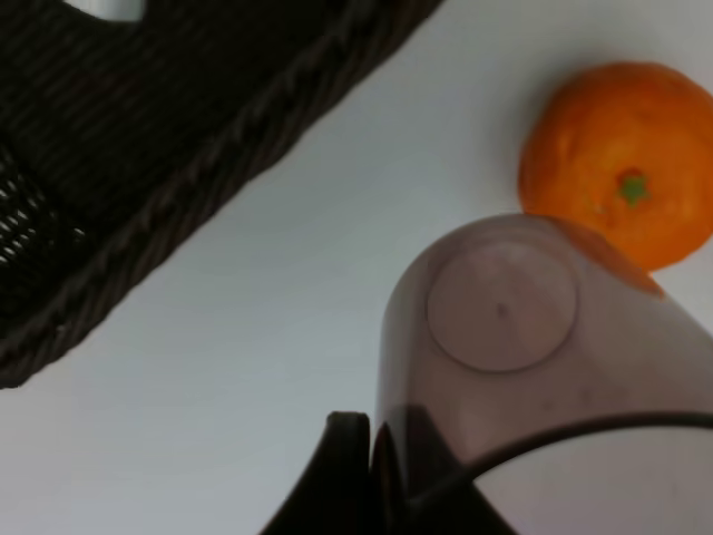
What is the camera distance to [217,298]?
311mm

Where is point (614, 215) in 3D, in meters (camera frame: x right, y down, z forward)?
(0.087, -0.016, 0.229)

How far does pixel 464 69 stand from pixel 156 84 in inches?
4.90

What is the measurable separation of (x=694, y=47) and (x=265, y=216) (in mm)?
180

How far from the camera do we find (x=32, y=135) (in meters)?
0.293

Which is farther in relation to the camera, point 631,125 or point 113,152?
point 113,152

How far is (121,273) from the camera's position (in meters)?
0.208

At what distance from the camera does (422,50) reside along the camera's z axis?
267mm

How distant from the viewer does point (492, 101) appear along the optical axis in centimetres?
26.8

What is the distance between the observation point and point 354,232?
0.959 feet

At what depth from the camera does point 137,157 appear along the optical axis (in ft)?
0.947

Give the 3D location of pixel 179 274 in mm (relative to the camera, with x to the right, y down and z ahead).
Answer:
(-81, 5, 311)

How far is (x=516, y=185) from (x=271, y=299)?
0.118 m

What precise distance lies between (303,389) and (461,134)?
0.448ft

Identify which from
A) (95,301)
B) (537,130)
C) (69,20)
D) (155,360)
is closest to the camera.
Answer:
(95,301)

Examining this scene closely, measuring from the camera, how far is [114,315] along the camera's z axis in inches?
12.68

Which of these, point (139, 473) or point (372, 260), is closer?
point (372, 260)
